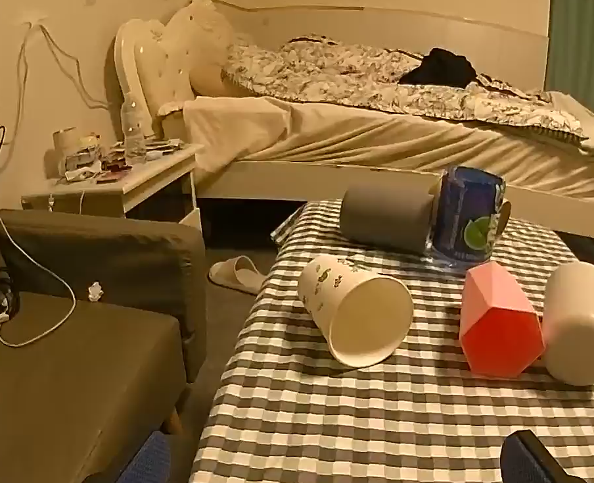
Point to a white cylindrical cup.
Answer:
(579, 322)

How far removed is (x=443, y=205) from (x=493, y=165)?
3.329 ft

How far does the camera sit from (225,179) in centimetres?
144.1

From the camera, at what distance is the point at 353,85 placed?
1.49 m

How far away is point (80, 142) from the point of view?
3.434ft

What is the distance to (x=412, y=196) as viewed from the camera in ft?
1.46

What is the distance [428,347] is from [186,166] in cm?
113.1

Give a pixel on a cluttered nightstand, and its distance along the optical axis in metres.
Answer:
(114, 181), 0.951 metres

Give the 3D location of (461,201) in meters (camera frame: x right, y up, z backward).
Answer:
(0.163, 0.045, -0.384)

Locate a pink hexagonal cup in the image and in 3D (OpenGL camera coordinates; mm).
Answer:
(497, 322), at (142, -54, -258)

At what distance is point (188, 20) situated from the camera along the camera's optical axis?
1.69 metres

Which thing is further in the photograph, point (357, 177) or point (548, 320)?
point (357, 177)

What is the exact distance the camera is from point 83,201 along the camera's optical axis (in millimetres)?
933

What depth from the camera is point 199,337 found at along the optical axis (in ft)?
2.57

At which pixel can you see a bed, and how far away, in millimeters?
(402, 130), 1284 millimeters

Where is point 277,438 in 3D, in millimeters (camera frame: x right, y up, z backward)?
(-14, -121, -230)

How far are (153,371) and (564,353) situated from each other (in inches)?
23.57

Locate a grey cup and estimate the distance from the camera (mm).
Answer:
(387, 217), 442 mm

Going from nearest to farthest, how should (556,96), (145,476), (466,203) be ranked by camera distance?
1. (145,476)
2. (466,203)
3. (556,96)

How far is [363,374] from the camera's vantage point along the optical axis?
282mm

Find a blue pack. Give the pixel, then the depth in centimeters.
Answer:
(468, 217), 38.6 centimeters

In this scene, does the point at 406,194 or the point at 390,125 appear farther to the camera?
the point at 390,125

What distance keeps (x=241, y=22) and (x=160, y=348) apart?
253.9 cm
